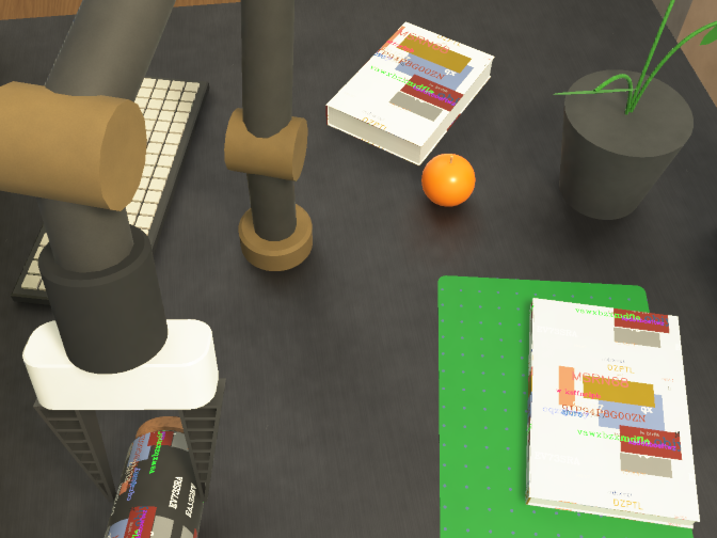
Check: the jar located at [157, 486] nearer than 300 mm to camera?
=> no
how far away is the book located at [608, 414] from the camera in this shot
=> roughly 779 mm
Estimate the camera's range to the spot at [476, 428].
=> roughly 788 mm
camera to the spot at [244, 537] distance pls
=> roughly 722 mm
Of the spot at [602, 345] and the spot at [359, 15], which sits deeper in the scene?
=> the spot at [359, 15]
